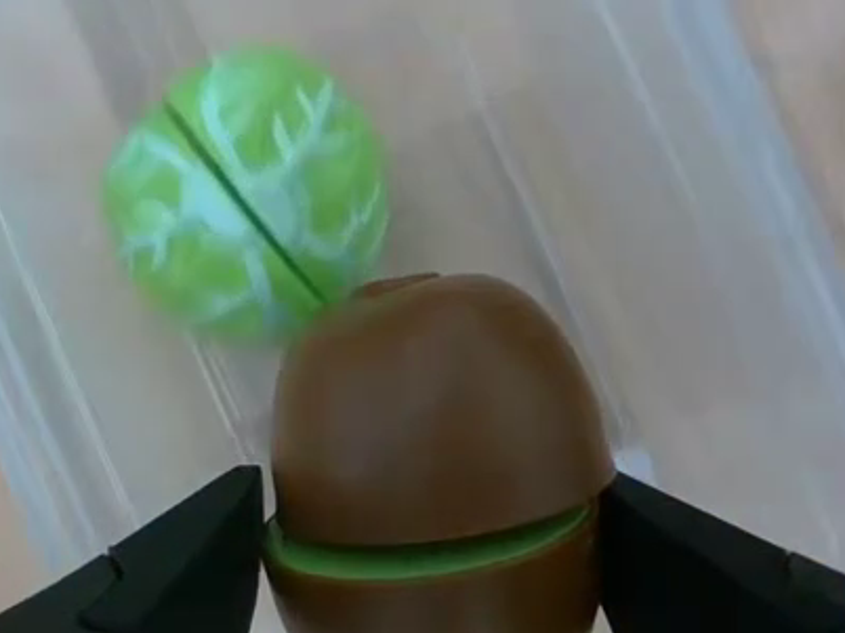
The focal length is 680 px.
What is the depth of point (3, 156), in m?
0.15
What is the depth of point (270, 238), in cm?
11.0
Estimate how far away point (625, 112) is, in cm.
15.4
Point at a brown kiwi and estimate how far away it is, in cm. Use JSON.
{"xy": [431, 484], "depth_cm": 8.4}
